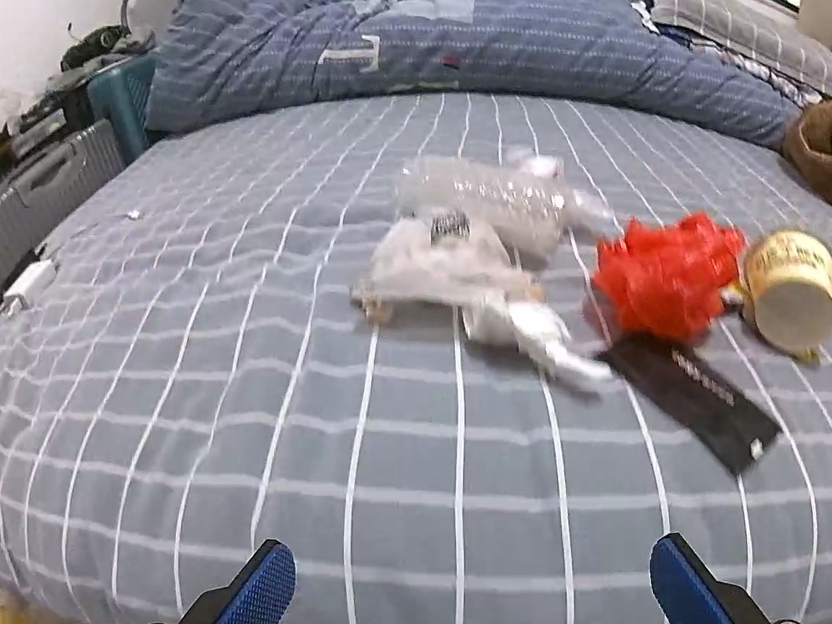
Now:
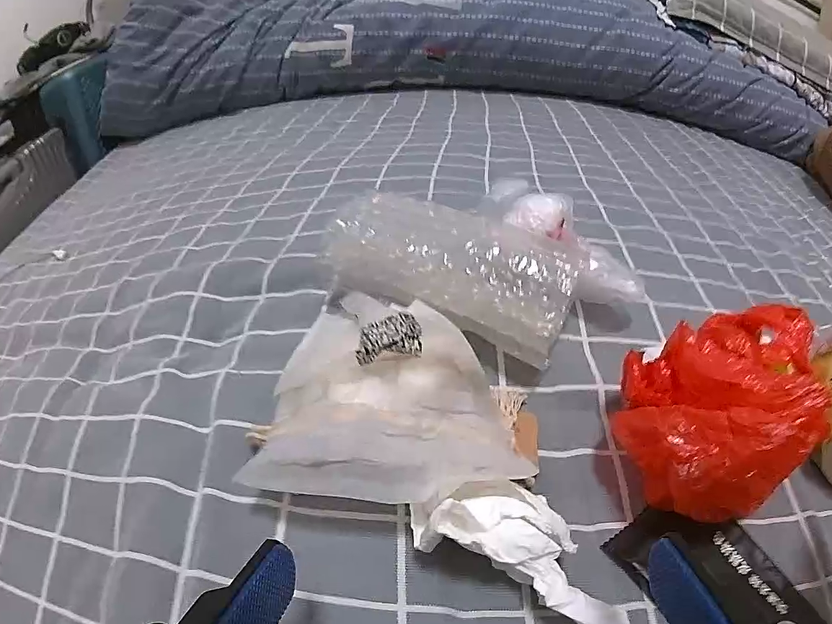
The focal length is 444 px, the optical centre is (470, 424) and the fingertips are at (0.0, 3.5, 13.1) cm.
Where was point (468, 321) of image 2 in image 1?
[495, 228]
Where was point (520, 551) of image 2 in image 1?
[535, 331]
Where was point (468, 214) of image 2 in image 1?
[492, 167]
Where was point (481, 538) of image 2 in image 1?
[510, 325]
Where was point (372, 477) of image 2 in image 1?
[439, 301]
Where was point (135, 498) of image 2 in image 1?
[253, 337]
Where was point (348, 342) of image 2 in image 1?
[421, 233]
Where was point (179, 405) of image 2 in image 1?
[286, 286]
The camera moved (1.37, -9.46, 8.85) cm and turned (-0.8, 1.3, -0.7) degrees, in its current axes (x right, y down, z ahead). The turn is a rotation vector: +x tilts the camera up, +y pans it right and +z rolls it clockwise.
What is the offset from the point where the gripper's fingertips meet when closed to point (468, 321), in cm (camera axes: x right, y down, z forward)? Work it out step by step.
Match in image 1: (495, 228)
Lens distortion: too large to triangulate
Depth by eye ≈ 20.7 cm
Right of the camera = (x − centre x) × depth / focal length = (468 − 470) × 20.7 / 444 = -0.1 cm
Down from the camera = (y − centre y) × depth / focal length = (321 − 424) × 20.7 / 444 = -4.8 cm
From the fingertips = (right, down, depth) − fingertips = (-0.1, -4.8, 20.7) − (0.0, 3.5, 13.1) = (-0.1, -8.3, 7.6) cm
Would the fingertips close on that exact spot? no
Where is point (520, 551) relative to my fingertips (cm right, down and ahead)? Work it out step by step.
Match in image 1: (535, 331)
Lens distortion: small
Corrected for the turn = (535, 331) rotated by (0.8, -1.3, 0.7) degrees = (526, 326)
Disparity in y = 326 − 551 = -225 px
Pixels from centre = 326 − 424 = -98 px
Depth = (focal length × move down − pixels from centre × move ahead) / disparity = (444 × (-9.46) − (-98) × 8.85) / (-225) = (-4200.24 − (-867.3)) / (-225) = -3332.94 / (-225) = 14.8 cm
Right of the camera ≈ 1.7 cm
Down from the camera ≈ 4.4 cm
From the fingertips = (right, down, depth) − fingertips = (1.7, 4.4, 14.8) − (0.0, 3.5, 13.1) = (1.7, 0.9, 1.7) cm
Would the fingertips close on that exact spot? maybe
